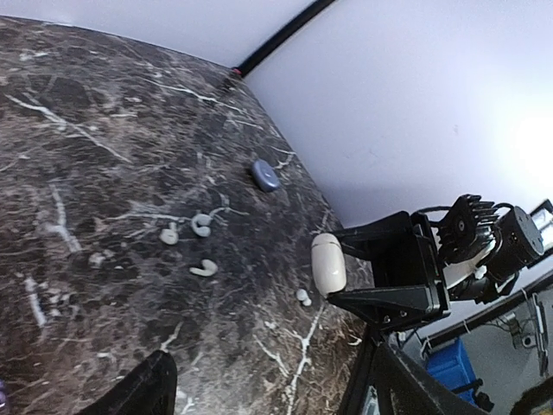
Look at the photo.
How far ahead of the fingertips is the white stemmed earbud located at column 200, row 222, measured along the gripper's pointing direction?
Roughly 24.7 cm ahead of the tips.
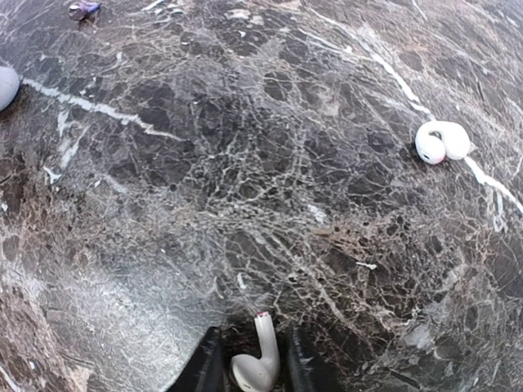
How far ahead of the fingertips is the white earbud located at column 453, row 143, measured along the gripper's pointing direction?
Roughly 4.2 cm ahead of the tips.
